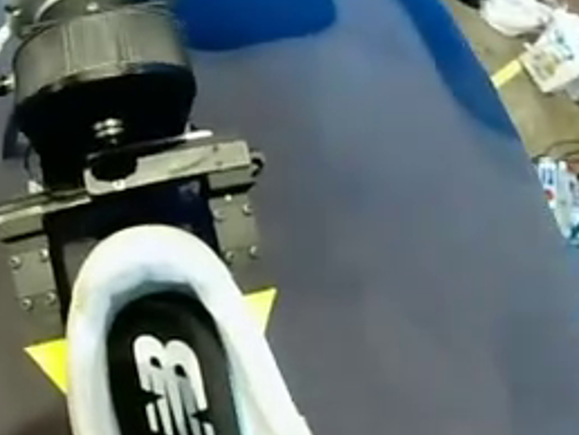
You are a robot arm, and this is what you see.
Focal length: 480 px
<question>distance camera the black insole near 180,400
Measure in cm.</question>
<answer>20.0</answer>
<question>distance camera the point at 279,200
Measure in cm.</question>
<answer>30.7</answer>
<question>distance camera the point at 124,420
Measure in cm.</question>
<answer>19.2</answer>
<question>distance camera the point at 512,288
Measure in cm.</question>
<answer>33.9</answer>
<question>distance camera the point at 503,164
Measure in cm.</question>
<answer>39.3</answer>
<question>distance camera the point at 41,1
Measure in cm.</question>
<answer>18.9</answer>
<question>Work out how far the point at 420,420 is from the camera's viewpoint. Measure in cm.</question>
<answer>27.2</answer>
